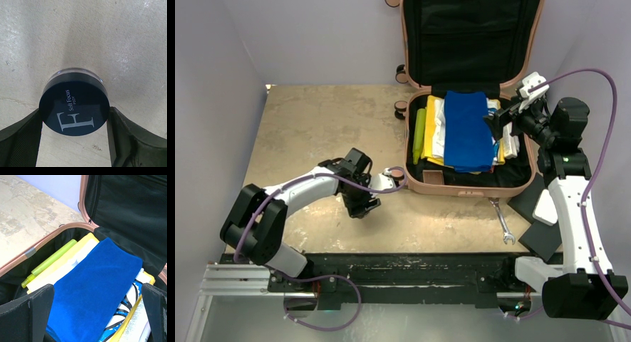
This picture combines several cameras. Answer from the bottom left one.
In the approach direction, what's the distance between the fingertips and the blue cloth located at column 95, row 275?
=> About 0.185 m, forward only.
